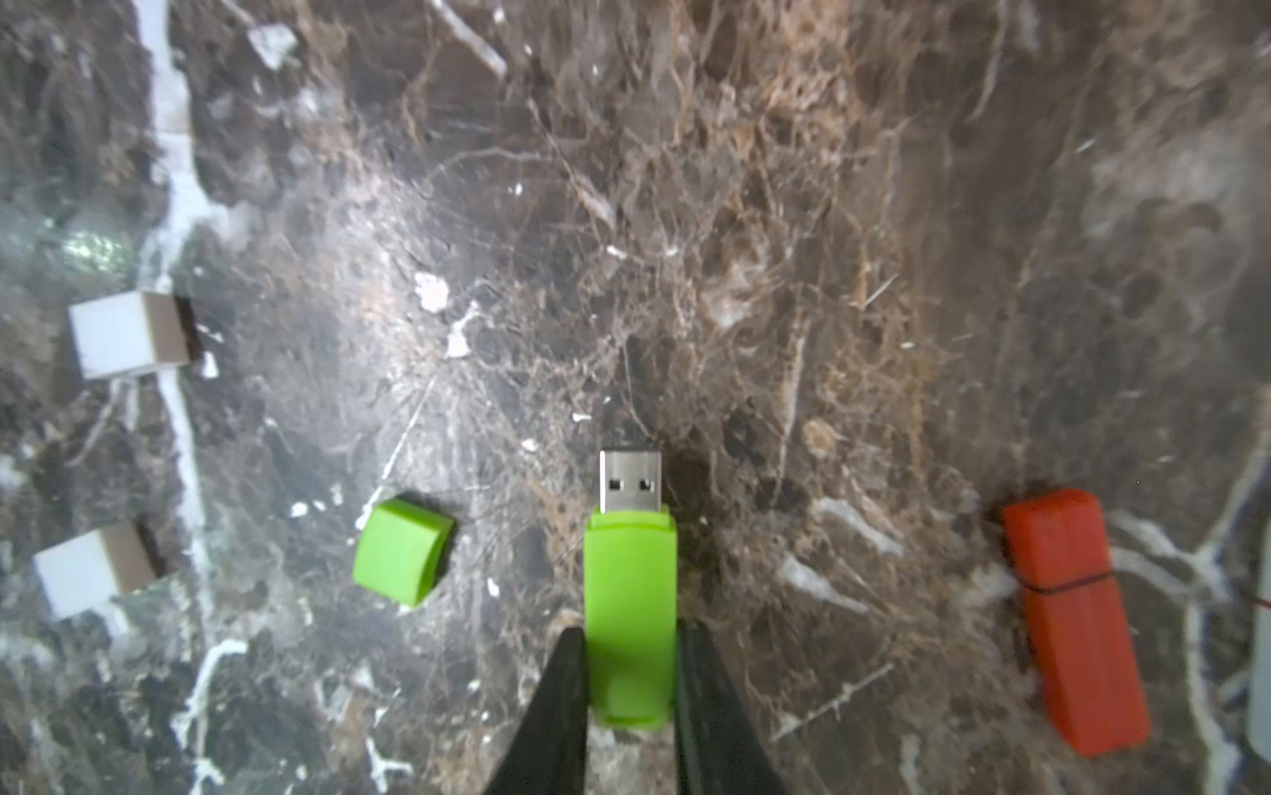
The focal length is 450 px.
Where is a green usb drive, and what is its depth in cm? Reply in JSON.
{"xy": [629, 542], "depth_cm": 8.6}
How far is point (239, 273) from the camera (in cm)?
10.6
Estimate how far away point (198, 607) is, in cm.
11.2
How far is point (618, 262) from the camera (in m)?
0.103
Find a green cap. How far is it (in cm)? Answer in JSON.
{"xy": [404, 536], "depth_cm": 10.1}
